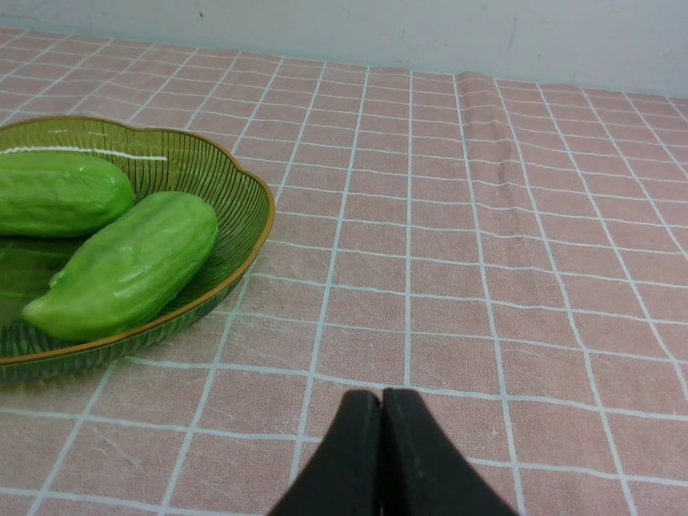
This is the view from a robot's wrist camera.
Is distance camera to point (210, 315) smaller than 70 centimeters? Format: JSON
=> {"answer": true}
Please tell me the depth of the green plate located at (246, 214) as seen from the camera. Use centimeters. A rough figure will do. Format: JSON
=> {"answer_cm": 40}
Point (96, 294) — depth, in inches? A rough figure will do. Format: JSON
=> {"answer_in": 12}
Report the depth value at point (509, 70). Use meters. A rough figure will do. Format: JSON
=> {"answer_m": 0.74}
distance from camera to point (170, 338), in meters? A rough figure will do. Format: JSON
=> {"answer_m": 0.34}
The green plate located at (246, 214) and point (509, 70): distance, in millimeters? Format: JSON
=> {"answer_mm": 463}
